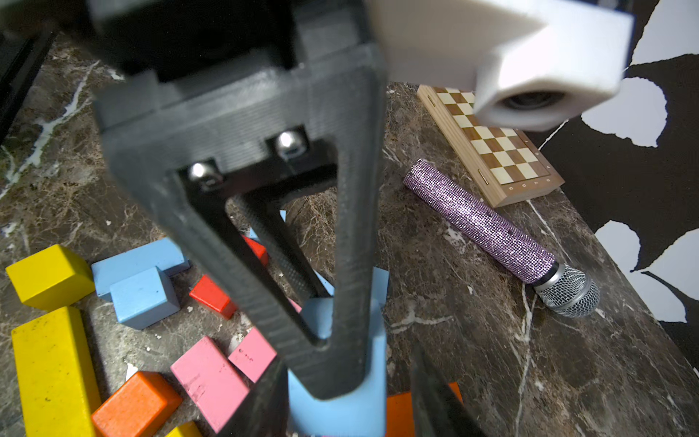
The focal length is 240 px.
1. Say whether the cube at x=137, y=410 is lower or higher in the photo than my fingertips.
In the photo, the cube at x=137, y=410 appears lower than the fingertips.
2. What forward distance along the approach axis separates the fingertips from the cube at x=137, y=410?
Around 2.2cm to go.
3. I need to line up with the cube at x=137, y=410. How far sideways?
Something like 12.8cm to the left.
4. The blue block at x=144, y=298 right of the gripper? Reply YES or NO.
NO.
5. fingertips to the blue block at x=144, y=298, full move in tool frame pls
Shift 14.7cm to the left, 3.5cm down and 7.2cm forward.
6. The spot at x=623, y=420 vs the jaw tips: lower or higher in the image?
The spot at x=623, y=420 is lower in the image.
